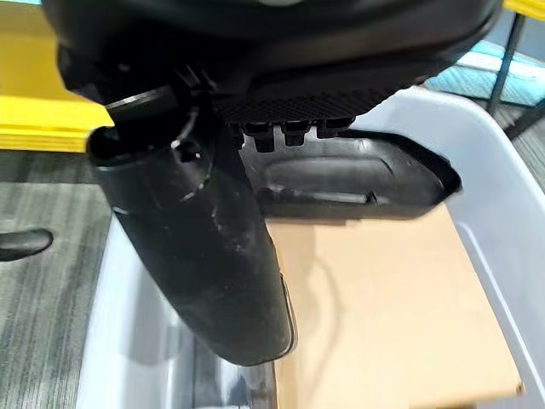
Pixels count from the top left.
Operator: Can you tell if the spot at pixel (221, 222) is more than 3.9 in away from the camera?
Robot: Nope.
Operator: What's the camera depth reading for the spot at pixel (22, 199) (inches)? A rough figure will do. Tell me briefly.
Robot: About 24 in.
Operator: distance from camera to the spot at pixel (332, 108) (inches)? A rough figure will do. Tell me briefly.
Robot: Maybe 3 in.
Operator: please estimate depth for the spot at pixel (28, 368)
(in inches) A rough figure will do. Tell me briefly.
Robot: Estimated at 20 in.
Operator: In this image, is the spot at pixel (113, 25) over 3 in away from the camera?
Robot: Nope.
